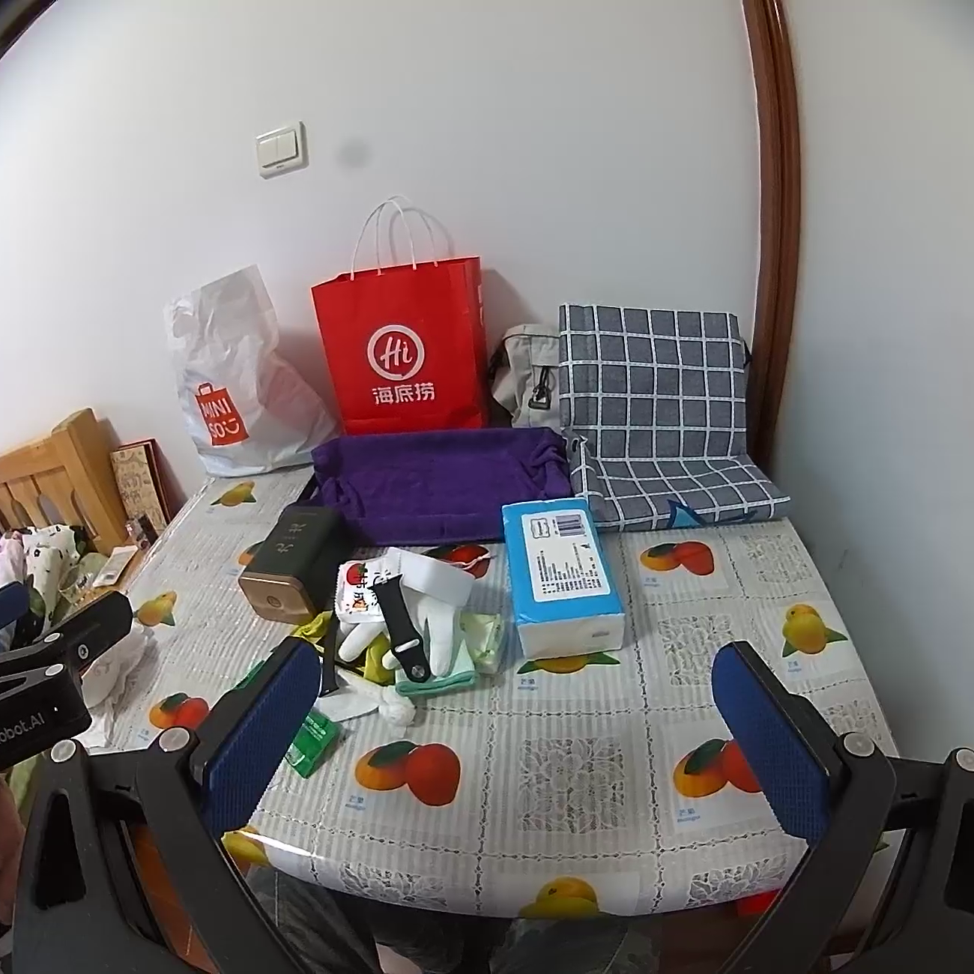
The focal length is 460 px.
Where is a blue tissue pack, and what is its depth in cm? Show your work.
Location: (567, 607)
Edges: (510, 583), (609, 571)
Size in pixels = sqrt((609 - 510)^2 + (583 - 571)^2) = 100 px
Real size: about 8.6 cm
Distance from the camera = focal length * real size / size in pixels = 460 * 8.6 / 100 = 39.6 cm
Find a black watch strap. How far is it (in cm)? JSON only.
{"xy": [404, 637], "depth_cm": 35.6}
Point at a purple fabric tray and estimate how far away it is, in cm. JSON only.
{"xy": [401, 488], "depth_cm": 60.6}
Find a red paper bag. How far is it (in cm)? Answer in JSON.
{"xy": [404, 339], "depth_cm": 60.6}
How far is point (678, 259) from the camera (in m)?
0.64
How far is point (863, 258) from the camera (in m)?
0.41
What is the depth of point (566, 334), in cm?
57.0
